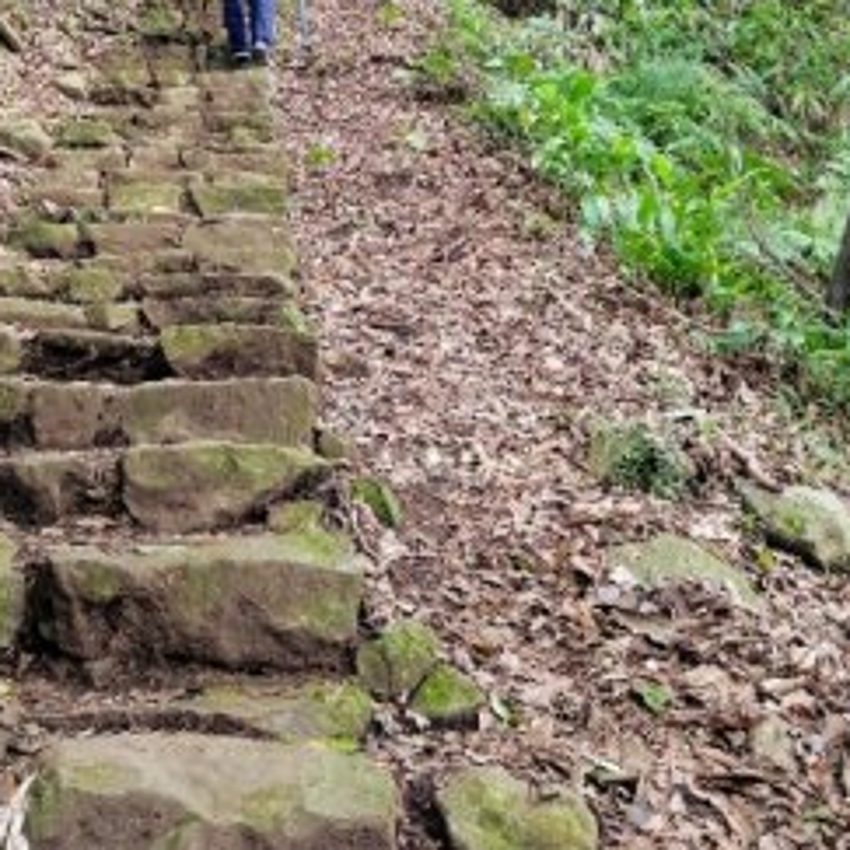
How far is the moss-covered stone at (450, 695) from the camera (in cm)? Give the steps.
Edge pixels: (419, 681), (478, 724)
Actual span ≈ 19.3 cm
Apparent span = √((478 - 419)² + (724 - 681)²) = 73 px
Focal length ≈ 1440 px
Distance from the camera = focal length · actual span / apparent span = 1440 · 19.3 / 73 = 380.7 cm
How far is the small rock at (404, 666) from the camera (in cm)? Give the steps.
Edge pixels: (356, 659), (440, 659)
Actual span ≈ 22.6 cm
Apparent span = 440 - 356 = 84 px
Distance from the camera = focal length · actual span / apparent span = 1440 · 22.6 / 84 = 387.4 cm
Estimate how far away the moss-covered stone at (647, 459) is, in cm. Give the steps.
Edge pixels: (587, 450), (694, 470)
Actual span ≈ 39.7 cm
Apparent span = √((694 - 587)² + (470 - 450)²) = 109 px
Distance from the camera = focal length · actual span / apparent span = 1440 · 39.7 / 109 = 524.5 cm
